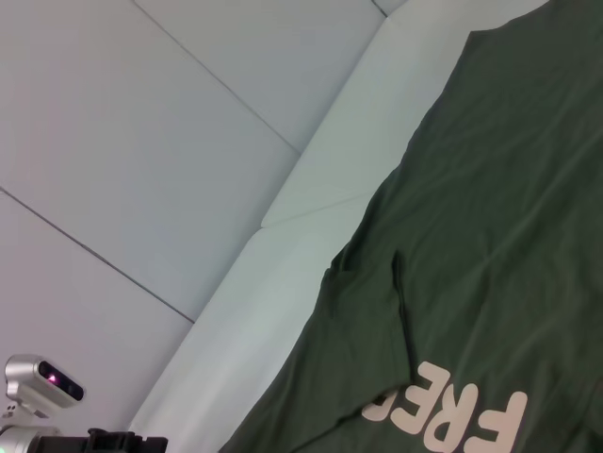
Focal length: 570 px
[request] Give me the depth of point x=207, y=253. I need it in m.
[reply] around 1.031 meters
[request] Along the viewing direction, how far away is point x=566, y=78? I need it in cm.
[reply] around 55.2 centimeters
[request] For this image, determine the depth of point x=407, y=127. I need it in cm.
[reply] around 79.6 centimeters
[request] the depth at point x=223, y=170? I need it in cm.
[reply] around 106.4 centimeters
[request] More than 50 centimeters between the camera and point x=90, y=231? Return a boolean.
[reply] true
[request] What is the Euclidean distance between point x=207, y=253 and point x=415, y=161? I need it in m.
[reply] around 0.481 meters
